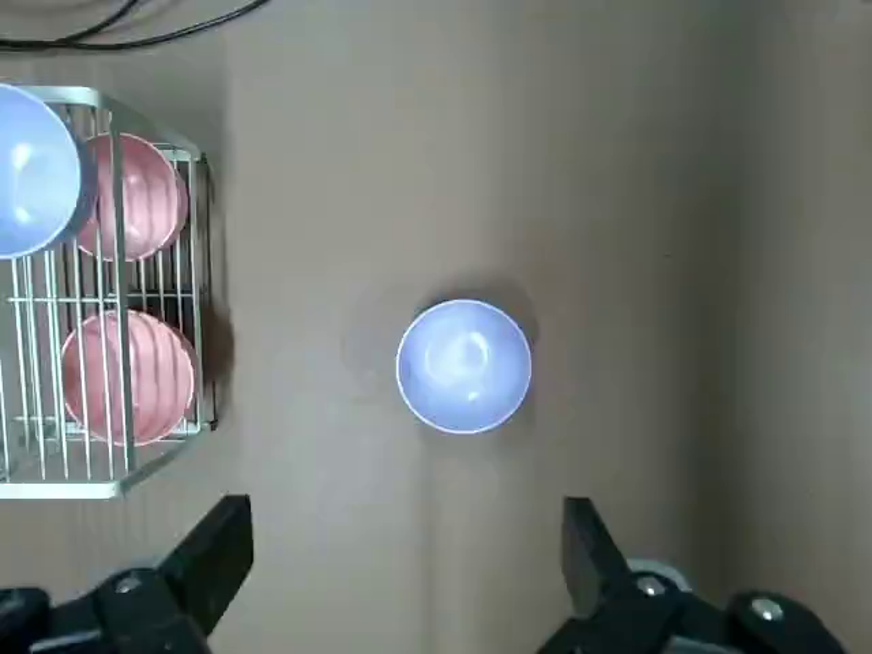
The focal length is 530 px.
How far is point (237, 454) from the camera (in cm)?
59.8
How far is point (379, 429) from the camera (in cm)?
59.5
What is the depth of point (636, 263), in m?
0.577
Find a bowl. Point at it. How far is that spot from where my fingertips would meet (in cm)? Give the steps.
Where the fingertips would meet: at (410, 506), depth ≈ 15.6 cm
Bowl: at (465, 360), depth ≈ 57.3 cm
Forward = object depth − fingertip depth = 57.3 − 15.6 = 41.7 cm
Right of the fingertips ≈ 3.7 cm
Down from the fingertips ≈ -2.3 cm
Straight-line distance = √(forward² + right² + down²) = √(41.7² + 3.7² + (-2.3)²) = 41.9 cm
